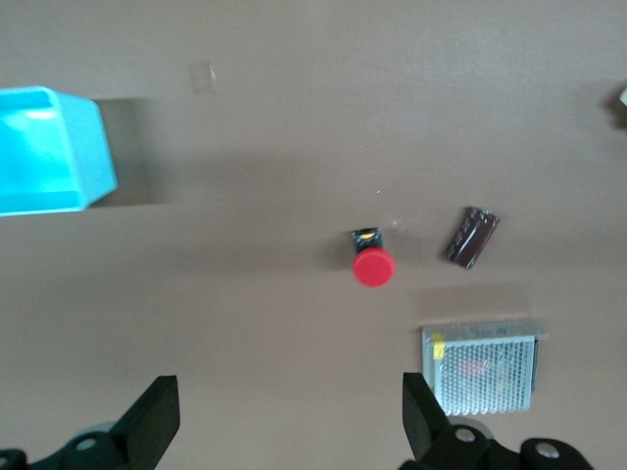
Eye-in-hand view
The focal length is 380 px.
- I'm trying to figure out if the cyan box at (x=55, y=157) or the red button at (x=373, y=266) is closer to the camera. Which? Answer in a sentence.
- Looking at the cyan box at (x=55, y=157) and the red button at (x=373, y=266), what sits nearer the lens is the red button.
